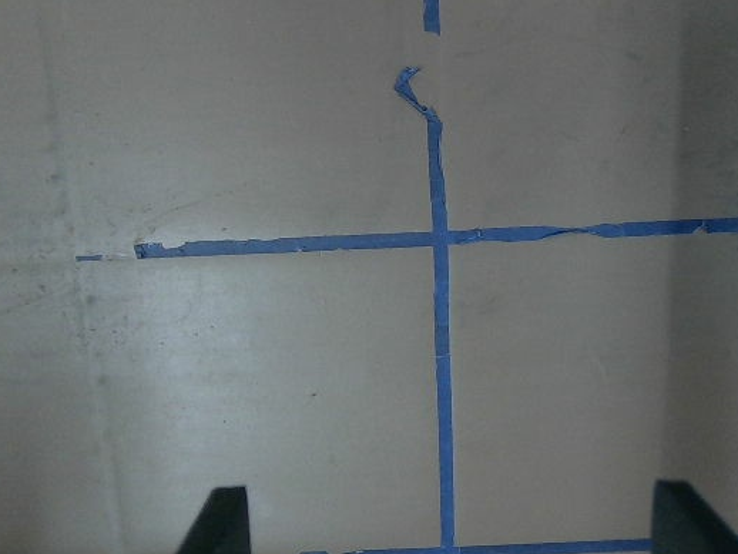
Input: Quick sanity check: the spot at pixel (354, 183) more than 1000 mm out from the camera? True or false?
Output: false
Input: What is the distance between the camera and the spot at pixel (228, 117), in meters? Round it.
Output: 0.44
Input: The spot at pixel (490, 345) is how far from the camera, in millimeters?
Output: 463
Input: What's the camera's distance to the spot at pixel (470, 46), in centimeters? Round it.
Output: 42
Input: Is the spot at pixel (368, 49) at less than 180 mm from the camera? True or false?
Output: false
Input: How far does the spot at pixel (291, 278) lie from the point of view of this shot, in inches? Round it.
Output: 18
